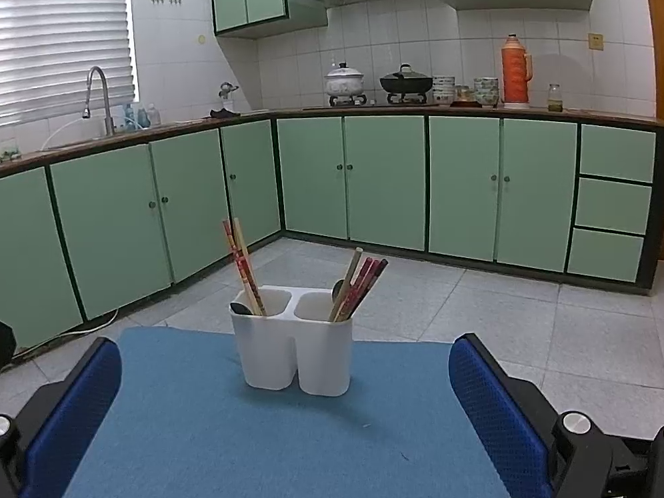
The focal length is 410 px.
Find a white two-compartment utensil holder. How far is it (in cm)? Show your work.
Pixel: (293, 340)
Opposite edges: (234, 337), (351, 344)
Span in the image = sqrt((351 - 234)^2 + (344 - 337)^2) = 117 px
Real span: about 14.4 cm
Depth = focal length * real span / span in the image = 410 * 14.4 / 117 = 50.5 cm
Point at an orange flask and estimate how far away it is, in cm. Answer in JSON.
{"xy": [516, 57], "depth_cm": 150.9}
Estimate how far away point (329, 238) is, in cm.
240.5
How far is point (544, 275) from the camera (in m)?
1.645
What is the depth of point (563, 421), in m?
0.069
